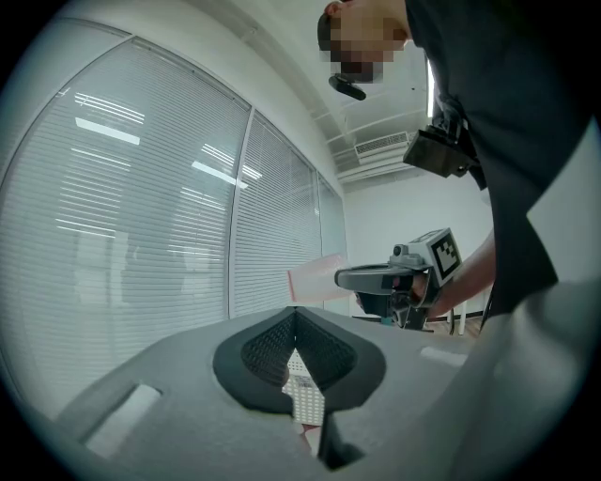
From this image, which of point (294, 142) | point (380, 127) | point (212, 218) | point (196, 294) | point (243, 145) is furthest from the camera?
point (380, 127)

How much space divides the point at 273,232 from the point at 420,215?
260.8 cm

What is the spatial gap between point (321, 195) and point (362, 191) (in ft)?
4.601

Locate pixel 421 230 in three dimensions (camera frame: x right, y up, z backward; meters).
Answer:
(2.121, 0.154, -2.042)

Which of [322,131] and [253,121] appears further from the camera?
[322,131]

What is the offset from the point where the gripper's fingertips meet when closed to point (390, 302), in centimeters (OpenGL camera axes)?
(13.1, -4.3, -7.7)

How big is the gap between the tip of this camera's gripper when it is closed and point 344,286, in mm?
99

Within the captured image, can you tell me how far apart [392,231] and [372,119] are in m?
2.067

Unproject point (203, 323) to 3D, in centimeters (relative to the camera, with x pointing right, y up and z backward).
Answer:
(-43.9, -38.4, -51.5)

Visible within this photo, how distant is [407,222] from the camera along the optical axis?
7.196 ft

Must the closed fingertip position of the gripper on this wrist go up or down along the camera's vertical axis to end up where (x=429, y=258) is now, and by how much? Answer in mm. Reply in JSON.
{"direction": "up", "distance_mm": 27}

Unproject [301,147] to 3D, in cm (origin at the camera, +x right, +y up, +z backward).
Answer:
(2.3, 113.8, -156.3)

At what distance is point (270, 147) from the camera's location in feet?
3.542

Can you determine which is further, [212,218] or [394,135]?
[394,135]

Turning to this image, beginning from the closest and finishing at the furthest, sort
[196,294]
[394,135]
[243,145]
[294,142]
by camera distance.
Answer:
[196,294] < [243,145] < [294,142] < [394,135]

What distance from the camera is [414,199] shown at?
7.111 feet

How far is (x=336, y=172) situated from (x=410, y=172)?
1.525 m

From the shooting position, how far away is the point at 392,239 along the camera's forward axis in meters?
2.283

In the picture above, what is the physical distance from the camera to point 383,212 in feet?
8.008

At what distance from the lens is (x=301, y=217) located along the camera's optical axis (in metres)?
1.354

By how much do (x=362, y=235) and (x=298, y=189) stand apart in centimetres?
176.2

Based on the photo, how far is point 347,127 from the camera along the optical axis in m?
2.057

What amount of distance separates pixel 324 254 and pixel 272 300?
93.0cm

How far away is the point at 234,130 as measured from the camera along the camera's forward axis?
2.529 feet

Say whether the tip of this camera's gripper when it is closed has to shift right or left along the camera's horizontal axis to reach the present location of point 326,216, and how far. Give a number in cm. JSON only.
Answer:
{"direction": "right", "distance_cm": 34.9}

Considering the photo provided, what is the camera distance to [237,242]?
29.07 inches

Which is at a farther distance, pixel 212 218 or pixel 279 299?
pixel 279 299
